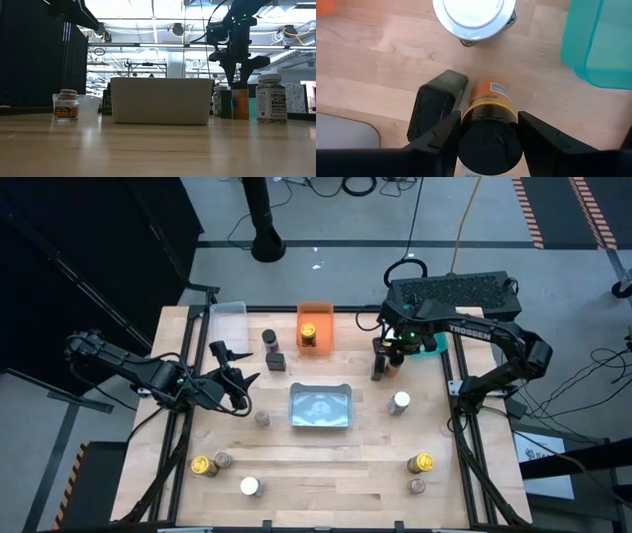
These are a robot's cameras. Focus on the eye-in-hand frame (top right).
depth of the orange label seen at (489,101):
109 mm
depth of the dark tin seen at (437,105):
128 mm
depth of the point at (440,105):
127 mm
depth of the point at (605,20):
172 mm
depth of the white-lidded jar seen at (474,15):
82 mm
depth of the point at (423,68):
205 mm
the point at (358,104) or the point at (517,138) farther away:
The point at (358,104)
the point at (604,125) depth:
204 mm
